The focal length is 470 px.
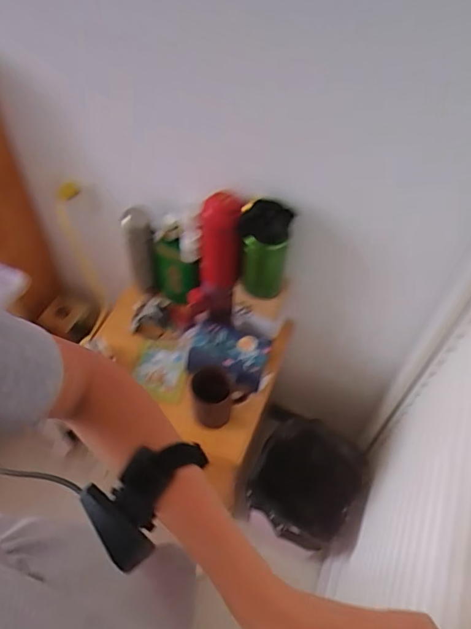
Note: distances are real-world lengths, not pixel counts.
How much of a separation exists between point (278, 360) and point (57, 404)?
2.662ft

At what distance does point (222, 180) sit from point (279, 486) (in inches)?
28.31

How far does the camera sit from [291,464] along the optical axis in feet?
3.707

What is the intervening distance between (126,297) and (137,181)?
0.299 metres

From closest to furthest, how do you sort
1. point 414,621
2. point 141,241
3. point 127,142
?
point 414,621, point 127,142, point 141,241

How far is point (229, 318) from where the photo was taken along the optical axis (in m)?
1.045

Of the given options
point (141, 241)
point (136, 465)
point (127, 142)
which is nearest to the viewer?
point (136, 465)

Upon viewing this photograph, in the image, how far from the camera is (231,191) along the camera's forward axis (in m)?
0.910

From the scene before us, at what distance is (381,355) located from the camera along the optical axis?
40.22 inches

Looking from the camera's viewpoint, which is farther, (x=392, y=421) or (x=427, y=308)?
(x=392, y=421)

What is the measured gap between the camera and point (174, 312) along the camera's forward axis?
1084 mm

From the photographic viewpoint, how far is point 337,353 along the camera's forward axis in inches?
42.54

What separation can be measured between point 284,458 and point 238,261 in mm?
511

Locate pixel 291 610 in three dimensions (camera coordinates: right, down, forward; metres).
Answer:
(0.037, 0.196, 0.310)

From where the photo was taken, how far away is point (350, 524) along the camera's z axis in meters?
1.048

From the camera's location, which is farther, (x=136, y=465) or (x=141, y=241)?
(x=141, y=241)

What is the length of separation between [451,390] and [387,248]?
0.288 metres

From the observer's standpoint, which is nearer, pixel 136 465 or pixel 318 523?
pixel 136 465

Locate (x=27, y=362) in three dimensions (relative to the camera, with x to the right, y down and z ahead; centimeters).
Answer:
(-14.2, 3.3, 31.9)

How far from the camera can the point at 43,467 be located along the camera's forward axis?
1319 mm

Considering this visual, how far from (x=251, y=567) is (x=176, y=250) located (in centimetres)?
75.8

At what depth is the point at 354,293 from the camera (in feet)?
3.114

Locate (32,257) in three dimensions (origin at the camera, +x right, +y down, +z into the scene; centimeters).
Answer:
(-47.3, -13.3, 108.9)
